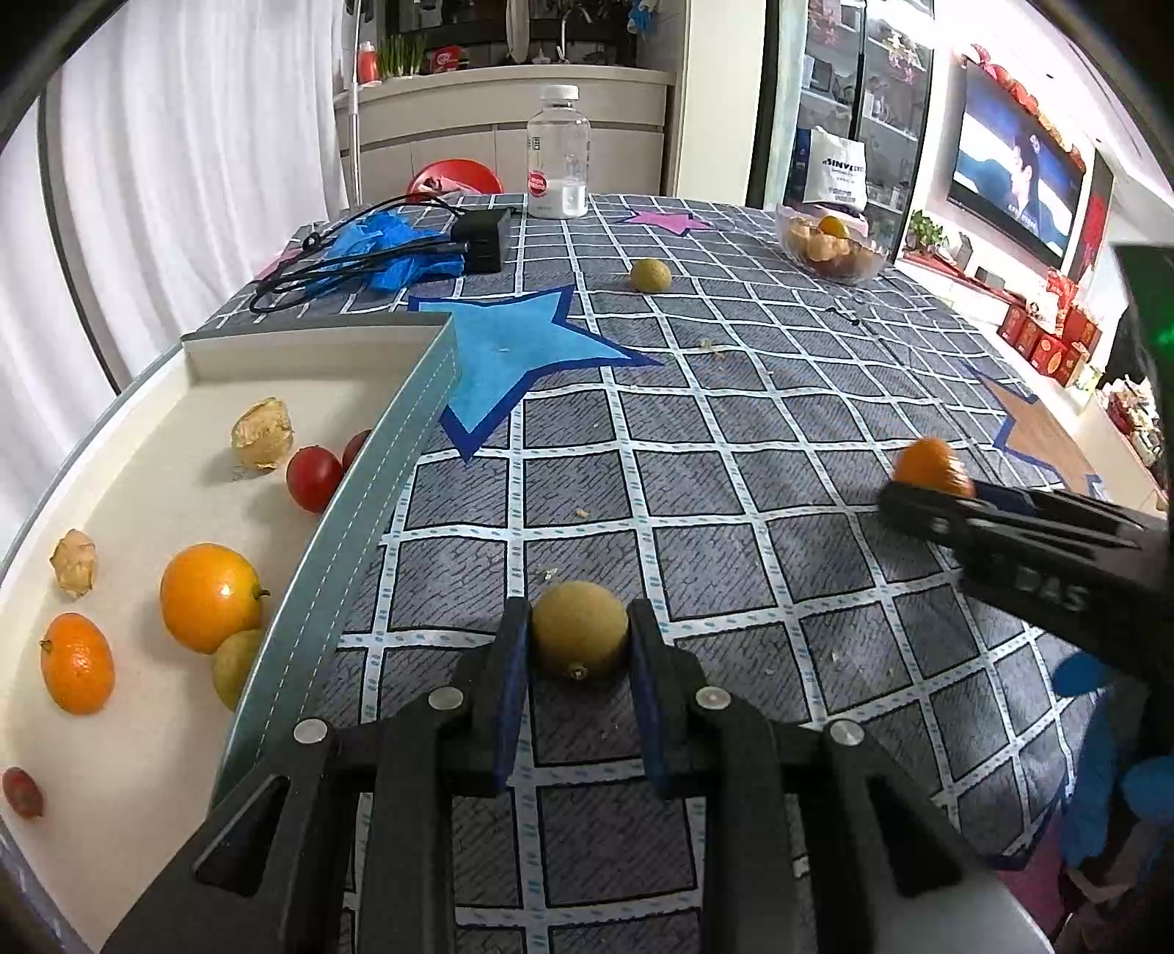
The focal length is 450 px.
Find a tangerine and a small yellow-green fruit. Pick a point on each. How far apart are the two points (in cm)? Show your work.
Tangerine: pixel (210, 591), depth ≈ 9.4 cm
Small yellow-green fruit: pixel (580, 624), depth ≈ 10.5 cm
Difference across the image ≈ 10.4 cm
Depth difference = 10.5 - 9.4 = 1.1 cm
Distance = sqrt(difference across the image^2 + depth difference^2) = sqrt(10.4^2 + 1.1^2) = 10.5 cm
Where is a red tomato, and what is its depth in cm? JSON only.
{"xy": [312, 472], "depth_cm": 13.7}
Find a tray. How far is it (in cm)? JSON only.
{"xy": [340, 385], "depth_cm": 20.2}
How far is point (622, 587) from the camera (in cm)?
13.6
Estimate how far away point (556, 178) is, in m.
0.39
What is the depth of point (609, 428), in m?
0.18
